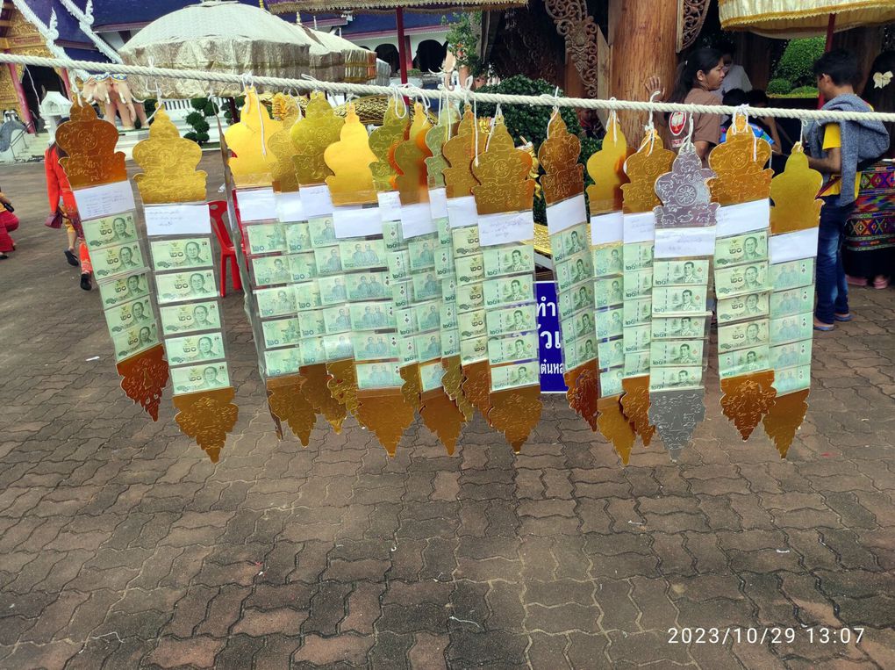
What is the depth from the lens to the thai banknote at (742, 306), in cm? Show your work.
Edges: (716, 312), (768, 303)
Physical size parallel to the image plane ≈ 15.2 cm
Size in the image = √((768 - 716)² + (312 - 303)²) = 53 px
Focal length ≈ 620 px
Distance from the camera = focal length · physical size / size in the image = 620 · 15.2 / 53 = 177.8 cm
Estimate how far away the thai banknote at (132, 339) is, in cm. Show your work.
Edges: (114, 349), (158, 330)
Physical size parallel to the image plane ≈ 13.7 cm
Size in the image = √((158 - 114)² + (349 - 330)²) = 48 px
Distance from the camera = focal length · physical size / size in the image = 620 · 13.7 / 48 = 177.0 cm
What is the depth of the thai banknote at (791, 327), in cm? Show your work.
Edges: (769, 333), (813, 325)
Physical size parallel to the image plane ≈ 13.0 cm
Size in the image = √((813 - 769)² + (333 - 325)²) = 45 px
Distance from the camera = focal length · physical size / size in the image = 620 · 13.0 / 45 = 179.1 cm
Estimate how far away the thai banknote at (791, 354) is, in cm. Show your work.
Edges: (770, 357), (811, 352)
Physical size parallel to the image plane ≈ 12.5 cm
Size in the image = √((811 - 770)² + (357 - 352)²) = 41 px
Distance from the camera = focal length · physical size / size in the image = 620 · 12.5 / 41 = 189.0 cm
